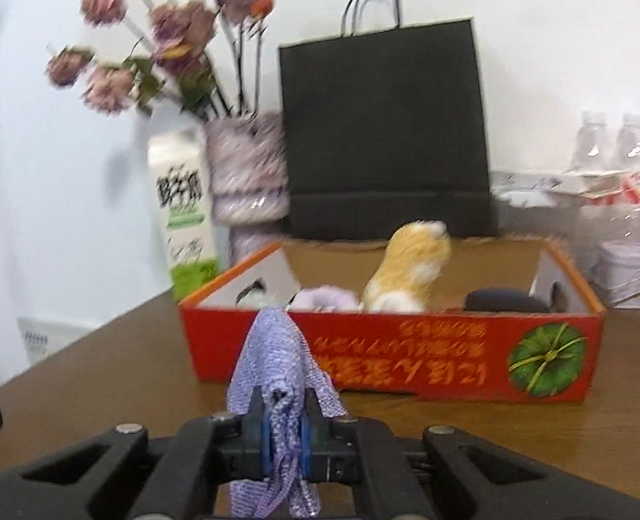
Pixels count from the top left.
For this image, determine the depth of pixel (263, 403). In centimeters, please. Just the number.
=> 10.9
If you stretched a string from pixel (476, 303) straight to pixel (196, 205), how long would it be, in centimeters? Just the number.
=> 39.4
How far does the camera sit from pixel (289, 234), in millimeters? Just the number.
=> 594
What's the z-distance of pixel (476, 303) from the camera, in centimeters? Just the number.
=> 31.9
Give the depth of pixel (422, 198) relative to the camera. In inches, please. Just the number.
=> 19.4
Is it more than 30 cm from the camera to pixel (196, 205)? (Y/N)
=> Y
